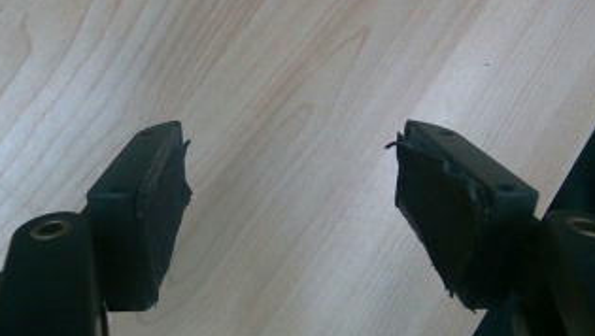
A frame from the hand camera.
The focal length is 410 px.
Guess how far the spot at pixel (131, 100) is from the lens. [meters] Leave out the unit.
0.19
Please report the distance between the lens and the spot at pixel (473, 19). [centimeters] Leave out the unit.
22
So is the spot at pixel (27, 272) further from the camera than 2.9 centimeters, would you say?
Yes
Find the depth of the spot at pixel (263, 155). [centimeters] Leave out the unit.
19
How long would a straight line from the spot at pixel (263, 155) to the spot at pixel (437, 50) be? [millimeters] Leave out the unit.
104
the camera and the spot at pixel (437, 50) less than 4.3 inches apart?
No
